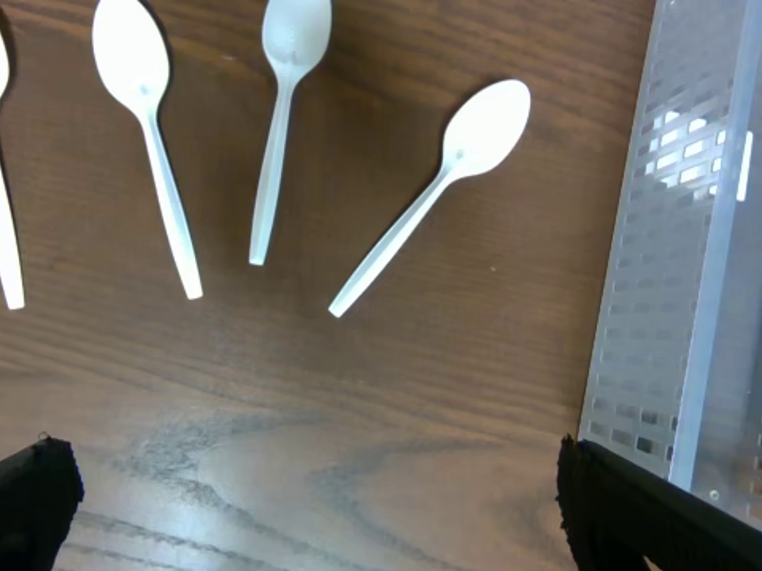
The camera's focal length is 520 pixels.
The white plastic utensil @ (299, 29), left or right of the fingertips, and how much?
0.007 metres to the left
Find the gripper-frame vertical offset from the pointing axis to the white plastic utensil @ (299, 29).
0.075 metres up
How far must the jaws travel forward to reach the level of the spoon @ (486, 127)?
approximately 0.234 metres
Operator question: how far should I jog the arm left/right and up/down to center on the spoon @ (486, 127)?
0.100 metres to the right, 0.025 metres up
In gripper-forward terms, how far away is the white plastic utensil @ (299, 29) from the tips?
approximately 0.251 metres
